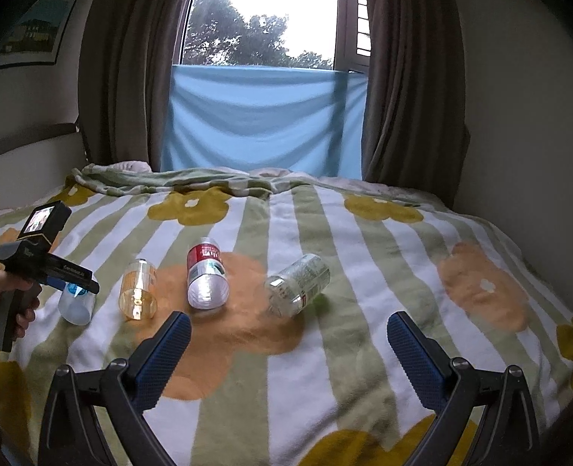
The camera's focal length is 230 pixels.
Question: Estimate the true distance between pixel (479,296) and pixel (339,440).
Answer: 0.403 m.

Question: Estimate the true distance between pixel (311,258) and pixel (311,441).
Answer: 0.246 m.

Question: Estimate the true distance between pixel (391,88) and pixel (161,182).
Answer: 1.064 m.

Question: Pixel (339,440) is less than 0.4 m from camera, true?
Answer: Yes.

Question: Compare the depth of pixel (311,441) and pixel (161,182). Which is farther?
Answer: Pixel (161,182).

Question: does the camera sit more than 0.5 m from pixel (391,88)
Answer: Yes.

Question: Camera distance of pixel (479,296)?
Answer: 0.341 m.

